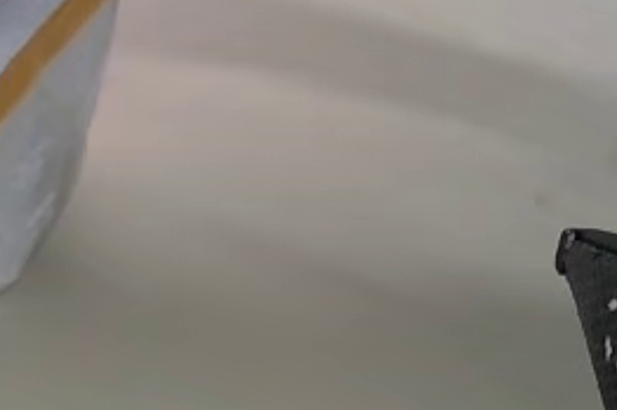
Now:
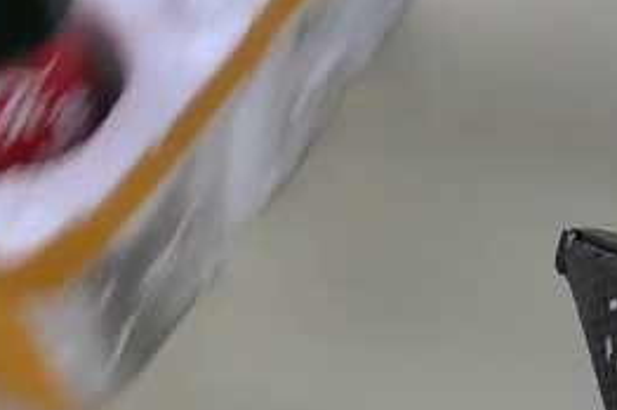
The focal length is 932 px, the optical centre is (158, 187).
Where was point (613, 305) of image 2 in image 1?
on the gripper
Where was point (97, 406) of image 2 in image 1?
out of view
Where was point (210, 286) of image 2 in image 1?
out of view
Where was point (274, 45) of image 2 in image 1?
out of view
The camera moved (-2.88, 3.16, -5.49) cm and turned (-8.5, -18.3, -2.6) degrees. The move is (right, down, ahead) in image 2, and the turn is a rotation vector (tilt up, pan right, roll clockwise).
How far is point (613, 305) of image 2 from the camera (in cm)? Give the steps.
Match in image 1: it moves with the camera, so can't triangulate
Estimated depth ~ 9.3 cm
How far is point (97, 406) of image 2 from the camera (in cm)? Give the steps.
Match in image 1: out of view, so can't triangulate
Estimated depth ~ 26.8 cm
